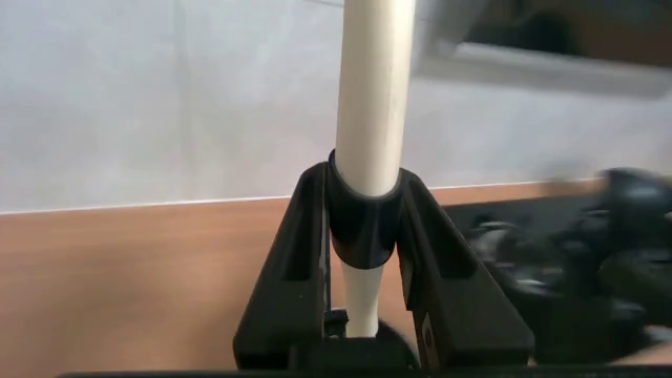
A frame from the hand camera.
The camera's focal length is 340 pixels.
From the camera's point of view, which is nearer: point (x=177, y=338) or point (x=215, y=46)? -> point (x=177, y=338)
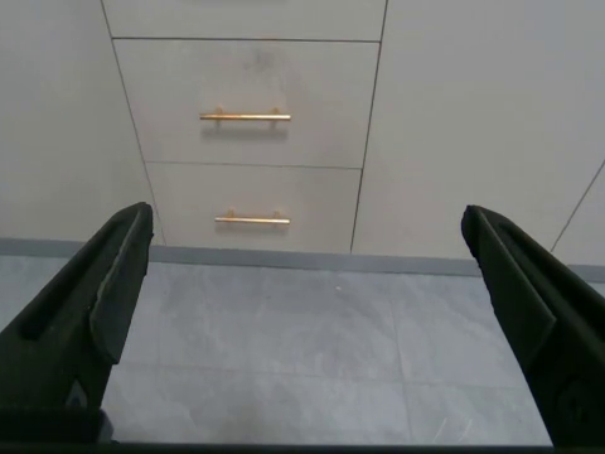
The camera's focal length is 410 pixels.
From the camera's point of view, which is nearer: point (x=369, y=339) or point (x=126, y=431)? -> point (x=126, y=431)
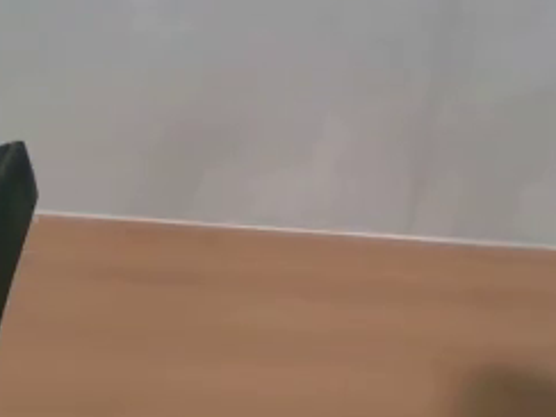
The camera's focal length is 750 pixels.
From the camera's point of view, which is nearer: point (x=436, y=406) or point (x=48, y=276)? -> point (x=436, y=406)
